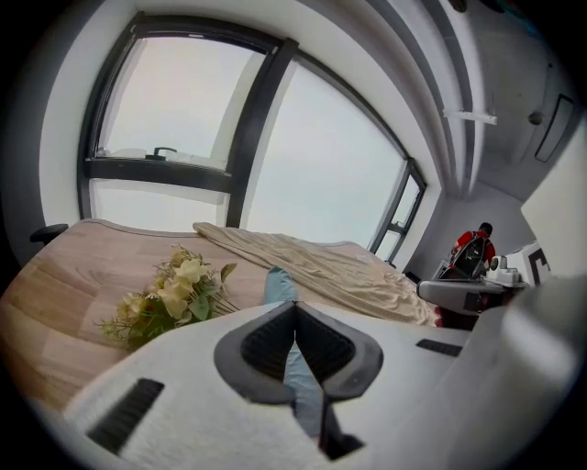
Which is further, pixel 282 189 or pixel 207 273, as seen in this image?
pixel 282 189

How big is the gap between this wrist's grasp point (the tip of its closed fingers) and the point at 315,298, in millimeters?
232

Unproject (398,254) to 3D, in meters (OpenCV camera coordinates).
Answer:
(1.835, 0.369, 2.065)

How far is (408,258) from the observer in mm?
1922

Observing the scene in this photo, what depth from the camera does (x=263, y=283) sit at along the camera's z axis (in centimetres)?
31.3

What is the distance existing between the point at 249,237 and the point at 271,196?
0.46m

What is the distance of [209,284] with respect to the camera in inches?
8.42

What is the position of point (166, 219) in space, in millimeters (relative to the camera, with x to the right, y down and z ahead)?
(-699, -76, 602)

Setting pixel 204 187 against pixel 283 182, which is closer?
pixel 204 187

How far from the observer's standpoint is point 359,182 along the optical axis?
1125mm

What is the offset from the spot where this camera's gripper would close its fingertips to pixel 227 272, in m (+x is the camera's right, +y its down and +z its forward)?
(-0.138, 0.022, 0.141)

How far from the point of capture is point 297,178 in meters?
0.87

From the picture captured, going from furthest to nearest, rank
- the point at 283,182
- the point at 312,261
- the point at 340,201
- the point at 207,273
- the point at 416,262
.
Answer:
the point at 416,262 → the point at 340,201 → the point at 283,182 → the point at 312,261 → the point at 207,273

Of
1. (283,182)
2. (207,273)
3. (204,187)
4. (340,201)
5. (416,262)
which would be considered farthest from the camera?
(416,262)

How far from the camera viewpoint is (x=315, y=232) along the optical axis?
114.9 centimetres

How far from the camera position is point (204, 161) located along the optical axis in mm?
599

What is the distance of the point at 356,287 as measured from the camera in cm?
38.6

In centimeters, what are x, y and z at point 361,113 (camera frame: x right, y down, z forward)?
(54.7, -96.3, 83.0)

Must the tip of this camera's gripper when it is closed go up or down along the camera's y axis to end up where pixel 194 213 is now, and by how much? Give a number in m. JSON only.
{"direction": "up", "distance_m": 0.166}

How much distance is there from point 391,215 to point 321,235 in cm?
101.1

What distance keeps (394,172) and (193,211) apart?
75.96 inches

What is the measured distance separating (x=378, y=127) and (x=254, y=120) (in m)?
1.10

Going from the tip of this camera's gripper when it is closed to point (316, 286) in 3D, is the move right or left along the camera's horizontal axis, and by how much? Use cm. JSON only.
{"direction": "right", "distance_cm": 5.3}

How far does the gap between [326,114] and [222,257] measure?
1034 millimetres

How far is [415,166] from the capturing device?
1.32 meters

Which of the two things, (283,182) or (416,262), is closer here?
(283,182)

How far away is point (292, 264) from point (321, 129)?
0.89m
